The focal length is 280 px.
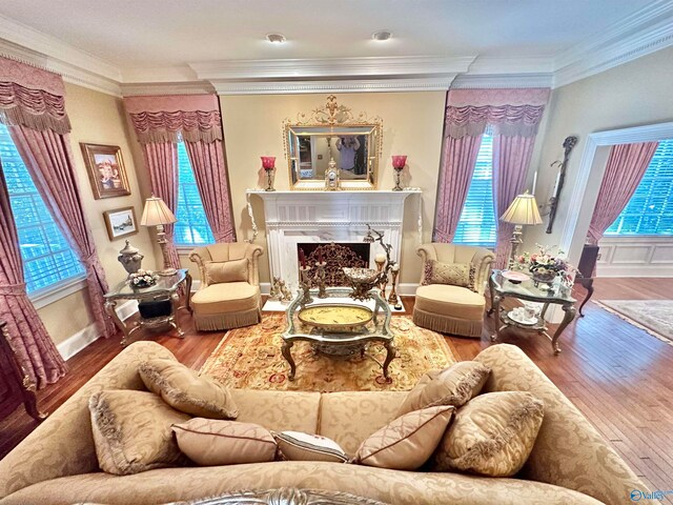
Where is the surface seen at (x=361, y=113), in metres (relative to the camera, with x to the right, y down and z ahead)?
(0.31, -1.74, 3.47)

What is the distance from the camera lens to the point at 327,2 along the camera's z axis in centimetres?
203

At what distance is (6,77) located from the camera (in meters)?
2.25

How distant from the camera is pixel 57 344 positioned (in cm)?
274

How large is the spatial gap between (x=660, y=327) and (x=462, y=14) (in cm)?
404

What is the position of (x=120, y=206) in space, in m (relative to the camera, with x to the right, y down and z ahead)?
(-2.75, -0.58, 3.54)

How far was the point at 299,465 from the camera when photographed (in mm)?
998

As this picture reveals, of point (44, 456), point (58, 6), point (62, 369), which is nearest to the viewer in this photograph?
point (44, 456)

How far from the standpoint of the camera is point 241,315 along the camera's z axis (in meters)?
3.24

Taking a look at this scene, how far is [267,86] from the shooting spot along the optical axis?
11.0 feet

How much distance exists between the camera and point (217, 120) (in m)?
3.51

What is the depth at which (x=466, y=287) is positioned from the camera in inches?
130

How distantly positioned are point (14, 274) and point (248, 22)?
111 inches

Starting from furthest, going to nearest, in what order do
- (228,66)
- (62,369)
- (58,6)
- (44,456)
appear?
(228,66)
(62,369)
(58,6)
(44,456)

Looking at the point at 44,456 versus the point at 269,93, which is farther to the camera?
the point at 269,93

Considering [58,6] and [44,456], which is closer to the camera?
[44,456]

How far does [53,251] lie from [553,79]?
5789mm

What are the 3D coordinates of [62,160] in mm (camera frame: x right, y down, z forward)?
(-2647, -889, 2682)

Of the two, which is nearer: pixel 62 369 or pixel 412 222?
pixel 62 369

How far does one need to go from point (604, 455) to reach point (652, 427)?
1.74 metres

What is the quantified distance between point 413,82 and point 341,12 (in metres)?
1.47

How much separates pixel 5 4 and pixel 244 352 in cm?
326

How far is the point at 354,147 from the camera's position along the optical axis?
357cm
